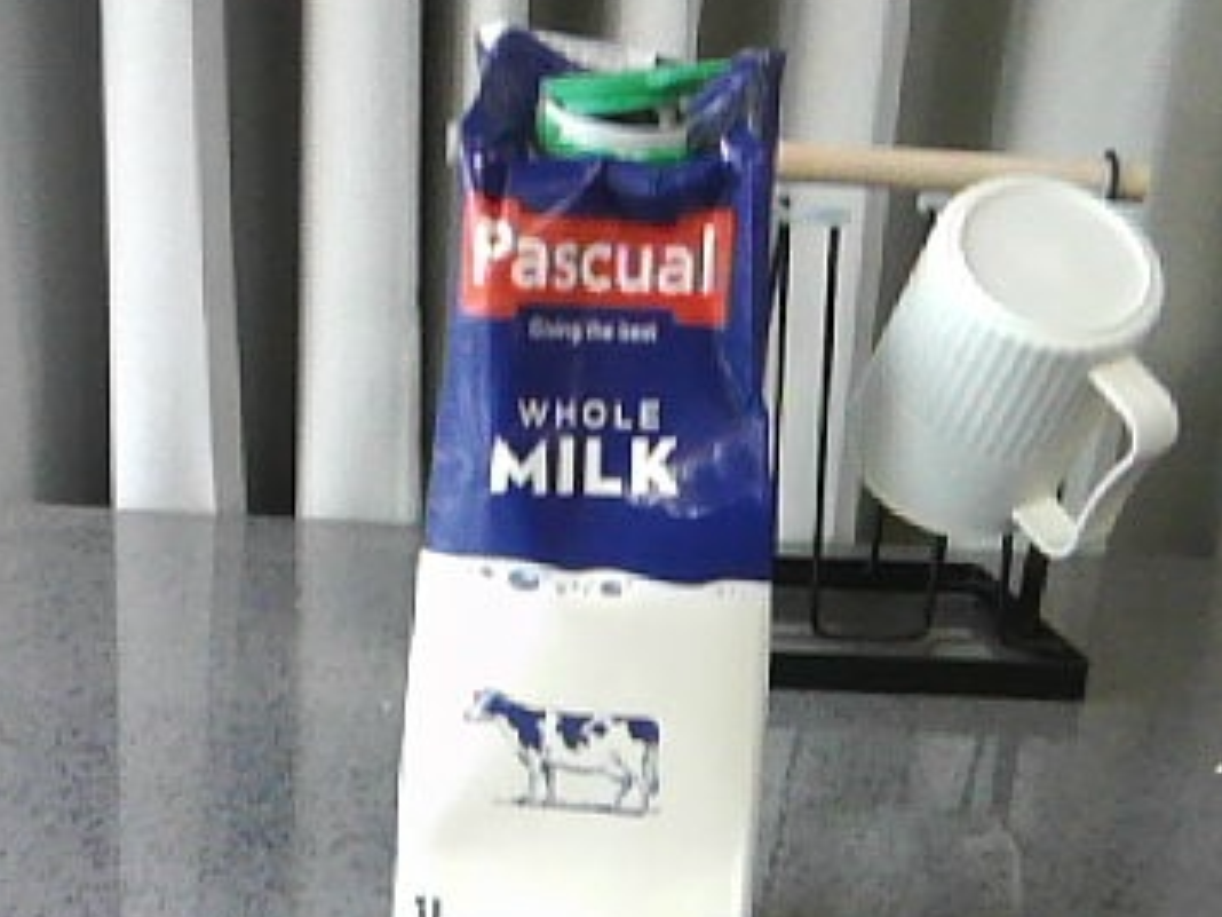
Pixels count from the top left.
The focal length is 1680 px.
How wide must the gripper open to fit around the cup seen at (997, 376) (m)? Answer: 0.099m.
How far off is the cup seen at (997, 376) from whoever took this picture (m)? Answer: 0.539m.
